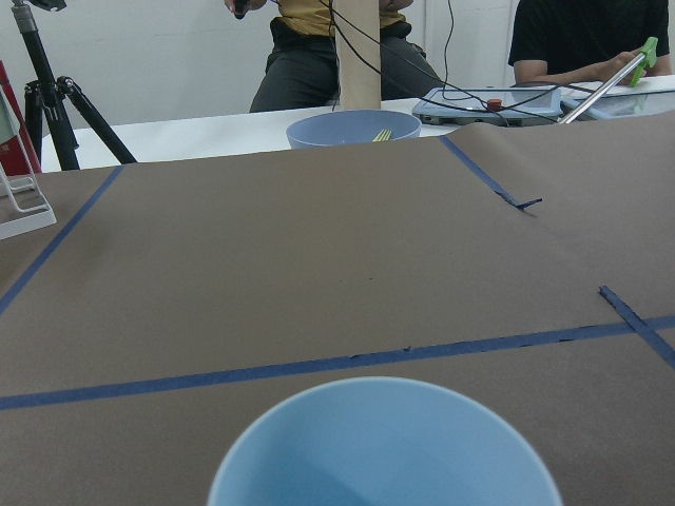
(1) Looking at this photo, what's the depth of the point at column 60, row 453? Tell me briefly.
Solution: That's 23.2 cm.
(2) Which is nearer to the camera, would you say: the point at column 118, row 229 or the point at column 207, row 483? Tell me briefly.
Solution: The point at column 207, row 483 is in front.
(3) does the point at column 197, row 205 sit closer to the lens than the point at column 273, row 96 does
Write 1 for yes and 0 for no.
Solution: 1
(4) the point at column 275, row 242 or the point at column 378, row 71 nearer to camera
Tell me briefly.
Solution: The point at column 275, row 242 is in front.
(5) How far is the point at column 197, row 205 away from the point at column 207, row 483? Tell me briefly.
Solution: The distance is about 31.9 cm.
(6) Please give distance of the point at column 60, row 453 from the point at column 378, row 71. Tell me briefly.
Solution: About 106.7 cm, straight-line.
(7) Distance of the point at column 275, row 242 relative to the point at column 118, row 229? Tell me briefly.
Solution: Estimated: 15.5 cm.
